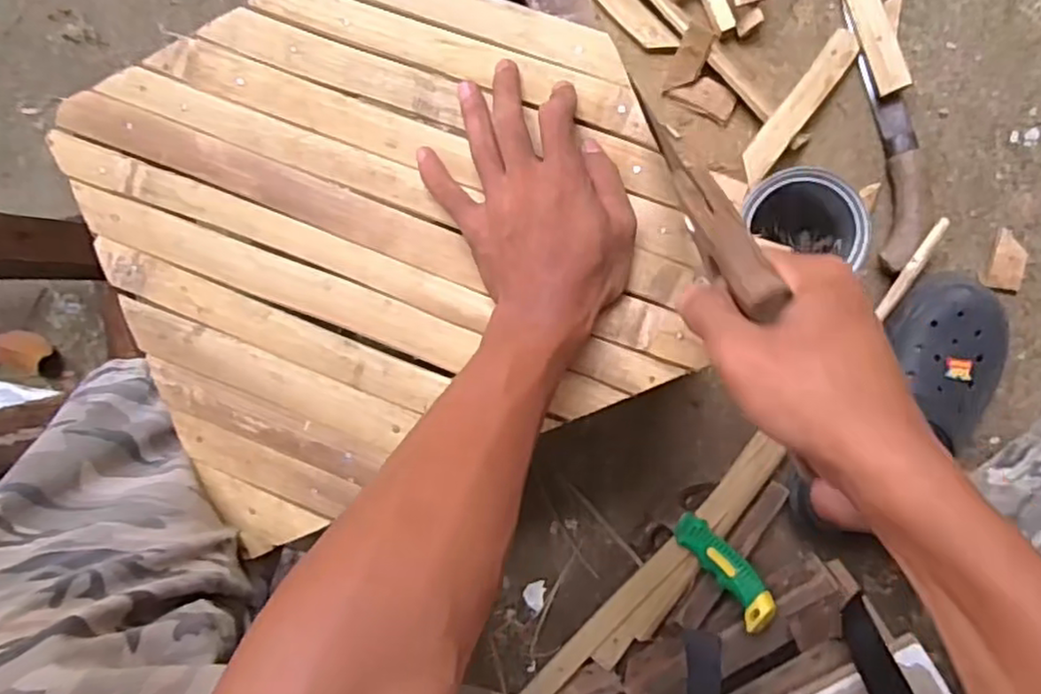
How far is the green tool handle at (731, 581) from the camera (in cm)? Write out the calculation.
Edges: (683, 514), (768, 624)
Physical size ~ 13.1 cm
Size in the image = sqrt((768 - 683)**2 + (624 - 514)**2) = 139 px
Focal length ~ 690 px
Distance = focal length * physical size / size in the image = 690 * 13.1 / 139 = 65.0 cm
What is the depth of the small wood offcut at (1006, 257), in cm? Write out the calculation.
Edges: (1011, 231), (994, 290)
Physical size ~ 5.9 cm
Size in the image = sqrt((1011 - 994)**2 + (290 - 231)**2) = 61 px
Distance = focal length * physical size / size in the image = 690 * 5.9 / 61 = 66.7 cm
